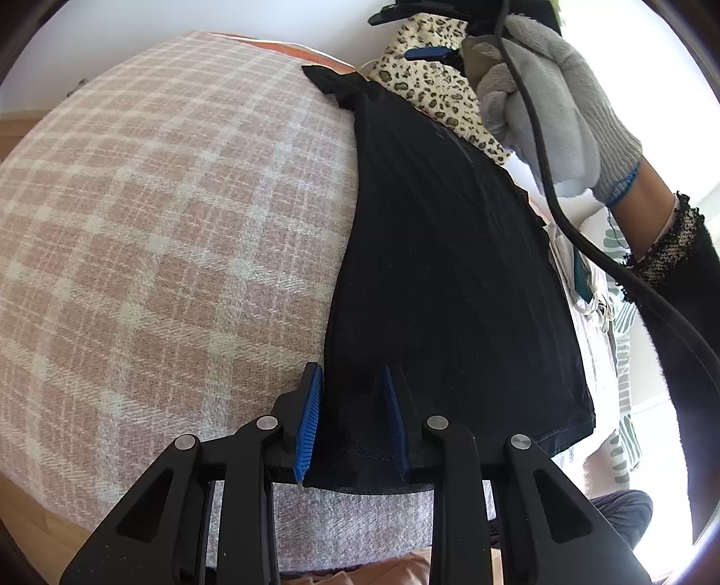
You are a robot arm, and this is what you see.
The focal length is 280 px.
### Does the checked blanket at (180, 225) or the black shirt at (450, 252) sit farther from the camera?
black shirt

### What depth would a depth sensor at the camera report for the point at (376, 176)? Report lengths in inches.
8.7

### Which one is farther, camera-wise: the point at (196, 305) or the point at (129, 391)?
point at (196, 305)

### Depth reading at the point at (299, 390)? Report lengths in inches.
3.8

